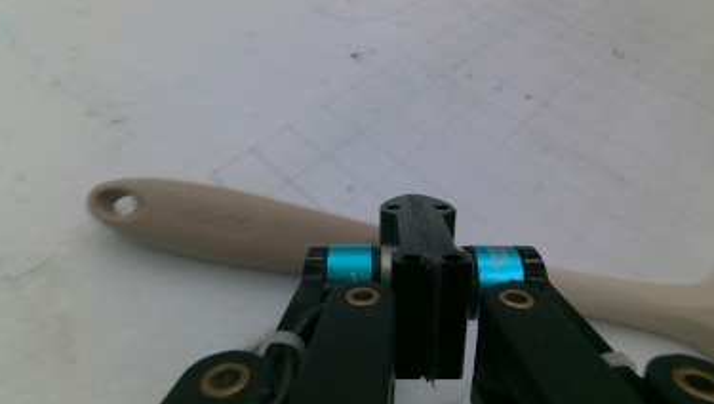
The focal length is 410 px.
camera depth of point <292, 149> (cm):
17
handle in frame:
yes
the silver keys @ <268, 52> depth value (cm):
not in the image
